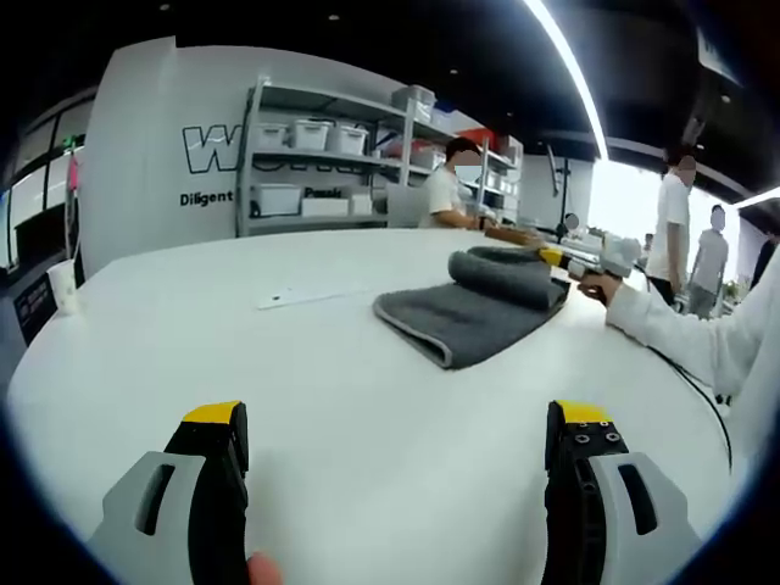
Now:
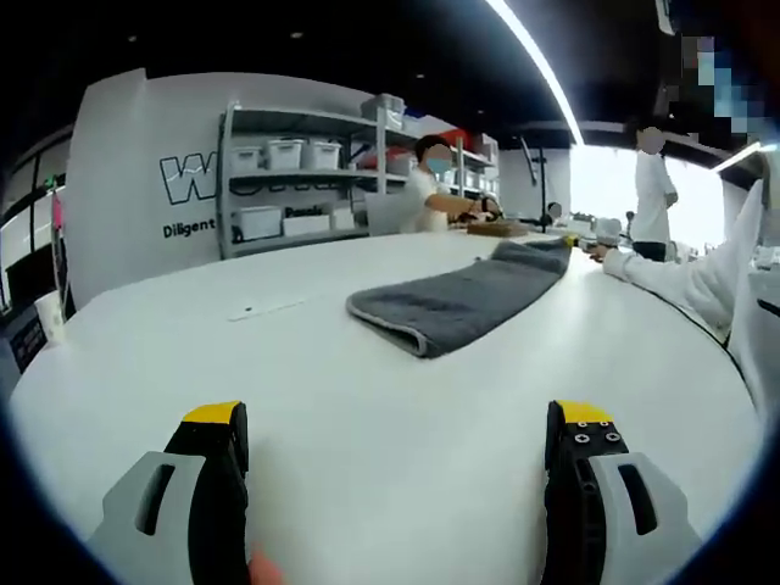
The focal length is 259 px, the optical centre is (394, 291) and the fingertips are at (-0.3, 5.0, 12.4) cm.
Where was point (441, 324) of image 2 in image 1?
[464, 338]
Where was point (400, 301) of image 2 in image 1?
[427, 310]
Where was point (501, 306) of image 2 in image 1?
[520, 324]
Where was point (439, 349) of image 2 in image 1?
[461, 362]
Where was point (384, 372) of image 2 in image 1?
[409, 380]
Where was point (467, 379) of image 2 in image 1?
[484, 394]
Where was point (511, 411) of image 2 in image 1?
[520, 427]
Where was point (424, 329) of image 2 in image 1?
[449, 342]
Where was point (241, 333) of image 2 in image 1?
[262, 324]
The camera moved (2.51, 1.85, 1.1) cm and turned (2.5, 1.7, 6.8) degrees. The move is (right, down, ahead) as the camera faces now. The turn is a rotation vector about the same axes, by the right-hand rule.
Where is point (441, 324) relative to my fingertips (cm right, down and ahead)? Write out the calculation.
Match in image 1: (464, 338)
Lens distortion: too large to triangulate
Estimated depth ≈ 24.1 cm
Right of the camera = (x - centre x) · depth / focal length = (441 - 394) · 24.1 / 259 = 4.4 cm
Down from the camera = (y - centre y) · depth / focal length = (324 - 291) · 24.1 / 259 = 3.1 cm
Offset = (right, down, depth) - fingertips = (4.4, 3.1, 24.1) - (-0.3, 5.0, 12.4) = (4.7, -1.9, 11.7) cm
If I closed now, would that point be between the fingertips? no
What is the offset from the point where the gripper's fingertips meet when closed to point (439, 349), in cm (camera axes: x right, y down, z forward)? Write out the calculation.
Match in image 1: (461, 362)
Lens distortion: too large to triangulate
Estimated depth ≈ 20.5 cm
Right of the camera = (x - centre x) · depth / focal length = (439 - 394) · 20.5 / 259 = 3.6 cm
Down from the camera = (y - centre y) · depth / focal length = (349 - 291) · 20.5 / 259 = 4.6 cm
Offset = (right, down, depth) - fingertips = (3.6, 4.6, 20.5) - (-0.3, 5.0, 12.4) = (3.9, -0.4, 8.1) cm
If I closed now, would that point be between the fingertips? no
